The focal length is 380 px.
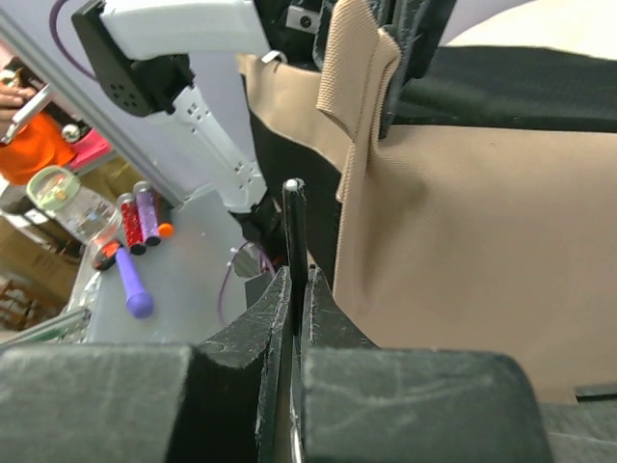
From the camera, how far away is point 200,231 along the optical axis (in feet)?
2.76

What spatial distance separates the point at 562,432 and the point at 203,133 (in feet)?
1.77

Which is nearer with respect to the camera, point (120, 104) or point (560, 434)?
point (560, 434)

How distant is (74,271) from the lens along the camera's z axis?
7.333ft

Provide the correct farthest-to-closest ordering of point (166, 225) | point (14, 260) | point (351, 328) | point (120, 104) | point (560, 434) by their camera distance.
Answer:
point (14, 260) > point (166, 225) > point (120, 104) > point (560, 434) > point (351, 328)

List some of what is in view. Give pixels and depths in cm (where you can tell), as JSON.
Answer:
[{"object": "tan tent wall", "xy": [472, 251]}, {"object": "thin black pole", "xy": [293, 227], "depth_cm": 11.5}]

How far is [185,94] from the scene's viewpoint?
458 mm

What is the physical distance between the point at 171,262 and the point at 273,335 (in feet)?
2.61

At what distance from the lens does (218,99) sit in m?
0.81

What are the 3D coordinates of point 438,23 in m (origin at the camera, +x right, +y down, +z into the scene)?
(0.058, -0.098, 0.179)

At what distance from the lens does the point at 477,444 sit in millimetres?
28

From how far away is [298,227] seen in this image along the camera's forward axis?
0.376 ft

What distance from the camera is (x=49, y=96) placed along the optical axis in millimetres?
746

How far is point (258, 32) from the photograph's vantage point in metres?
0.30

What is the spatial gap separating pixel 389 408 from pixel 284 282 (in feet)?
0.31

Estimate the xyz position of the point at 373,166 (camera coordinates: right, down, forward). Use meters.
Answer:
(0.023, -0.025, 0.149)

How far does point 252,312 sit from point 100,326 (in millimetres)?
830

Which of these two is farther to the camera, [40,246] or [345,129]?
[40,246]
